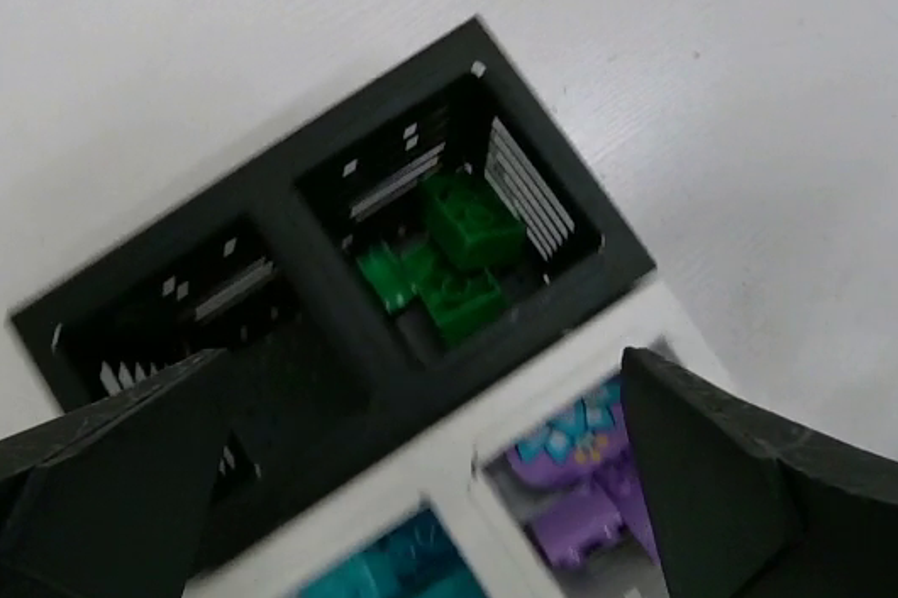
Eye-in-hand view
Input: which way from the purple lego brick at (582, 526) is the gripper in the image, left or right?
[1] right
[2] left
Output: [2] left
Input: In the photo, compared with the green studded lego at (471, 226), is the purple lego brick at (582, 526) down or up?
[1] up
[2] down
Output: [2] down
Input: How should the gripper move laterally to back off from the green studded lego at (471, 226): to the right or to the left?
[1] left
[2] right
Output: [1] left
